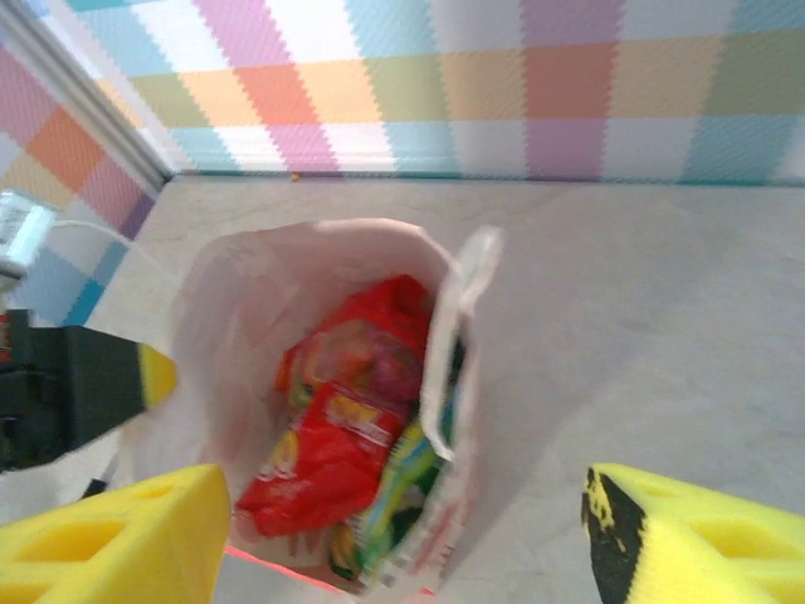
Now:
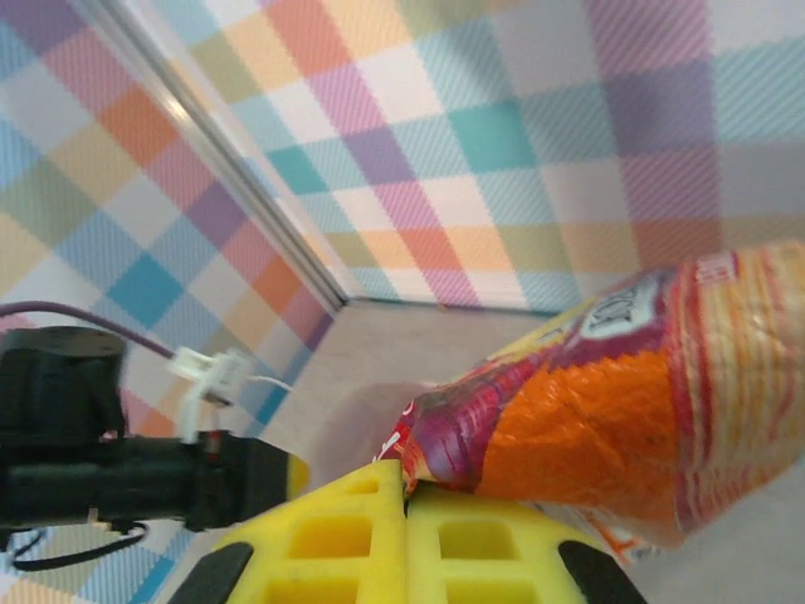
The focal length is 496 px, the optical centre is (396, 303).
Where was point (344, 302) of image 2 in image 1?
[166, 179]
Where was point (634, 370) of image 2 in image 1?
moved
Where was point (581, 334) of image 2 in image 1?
moved
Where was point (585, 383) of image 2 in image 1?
moved
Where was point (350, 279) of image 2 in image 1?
[172, 147]
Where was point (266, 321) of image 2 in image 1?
[55, 200]
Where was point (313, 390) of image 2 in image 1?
[137, 285]
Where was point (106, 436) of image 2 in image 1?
moved
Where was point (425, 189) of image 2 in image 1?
[271, 2]
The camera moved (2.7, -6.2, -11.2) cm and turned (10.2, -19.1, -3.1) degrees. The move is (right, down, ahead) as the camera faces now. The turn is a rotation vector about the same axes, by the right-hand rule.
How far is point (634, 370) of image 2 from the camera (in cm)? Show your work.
Same point in image 1: it moved, so can't triangulate
Depth ≈ 7.6 cm
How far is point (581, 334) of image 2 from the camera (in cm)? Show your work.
Same point in image 1: it moved, so can't triangulate
Depth ≈ 8.9 cm
